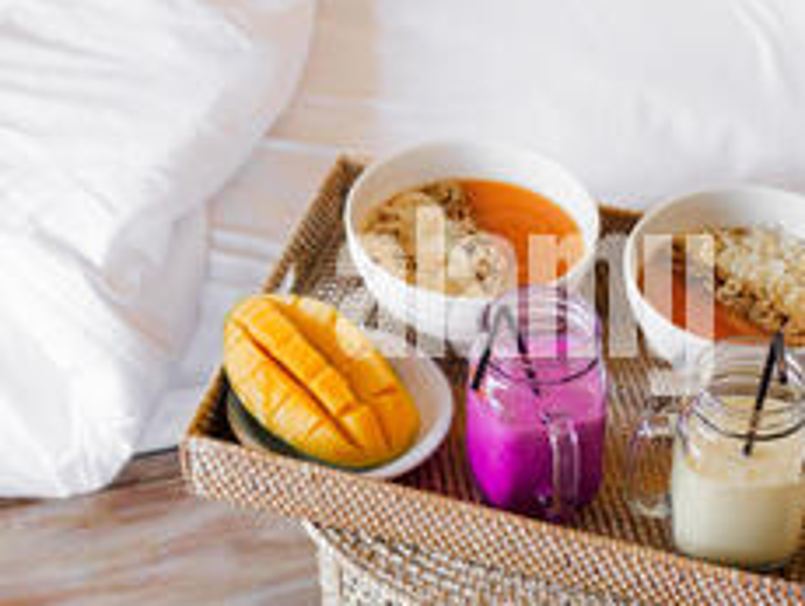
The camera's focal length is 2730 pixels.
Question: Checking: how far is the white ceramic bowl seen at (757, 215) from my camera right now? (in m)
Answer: 1.72 m

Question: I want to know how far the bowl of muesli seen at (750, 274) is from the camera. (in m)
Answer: 1.68 m

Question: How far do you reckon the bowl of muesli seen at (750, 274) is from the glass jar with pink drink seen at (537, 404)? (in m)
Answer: 0.21 m

